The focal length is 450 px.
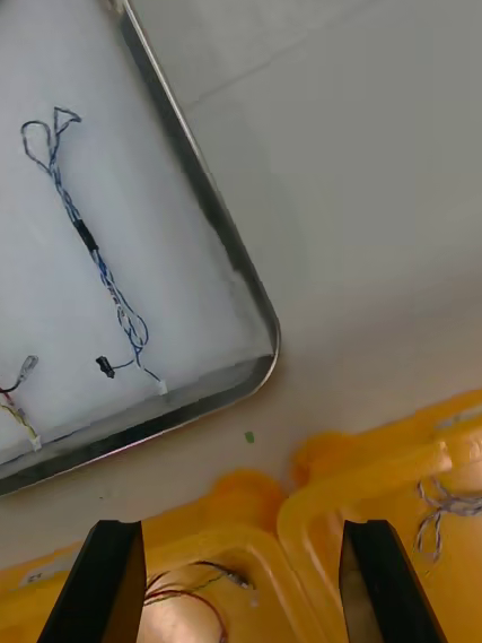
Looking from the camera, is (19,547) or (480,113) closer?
(480,113)

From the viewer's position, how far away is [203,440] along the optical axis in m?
0.291

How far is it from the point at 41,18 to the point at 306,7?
147mm

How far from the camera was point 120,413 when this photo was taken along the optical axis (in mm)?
280

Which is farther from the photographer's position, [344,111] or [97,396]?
[97,396]

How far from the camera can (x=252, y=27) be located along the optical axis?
0.235 metres

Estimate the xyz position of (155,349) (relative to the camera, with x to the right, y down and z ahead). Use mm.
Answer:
(-52, 17, 272)

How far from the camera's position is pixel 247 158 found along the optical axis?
24.9 cm

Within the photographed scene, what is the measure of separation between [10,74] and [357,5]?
196 mm

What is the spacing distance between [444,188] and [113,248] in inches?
7.48

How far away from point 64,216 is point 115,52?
9.6 cm

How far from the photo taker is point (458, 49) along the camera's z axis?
0.224 m

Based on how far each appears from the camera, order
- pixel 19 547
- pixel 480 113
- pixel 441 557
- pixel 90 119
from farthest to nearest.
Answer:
pixel 19 547 → pixel 441 557 → pixel 90 119 → pixel 480 113

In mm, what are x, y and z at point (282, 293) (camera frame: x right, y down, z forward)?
(25, -17, 263)

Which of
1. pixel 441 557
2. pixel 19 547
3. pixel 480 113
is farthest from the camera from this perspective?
pixel 19 547

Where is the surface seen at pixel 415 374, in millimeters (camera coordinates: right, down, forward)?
(104, 31, 264)

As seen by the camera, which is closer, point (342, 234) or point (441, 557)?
point (342, 234)

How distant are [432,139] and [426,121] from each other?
0.40 inches

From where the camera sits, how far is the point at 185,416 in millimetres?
251

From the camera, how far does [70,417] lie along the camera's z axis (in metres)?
0.289

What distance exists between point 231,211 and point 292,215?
3.5 cm

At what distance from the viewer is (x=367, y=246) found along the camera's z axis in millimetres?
251

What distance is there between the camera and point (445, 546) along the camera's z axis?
28.0 centimetres
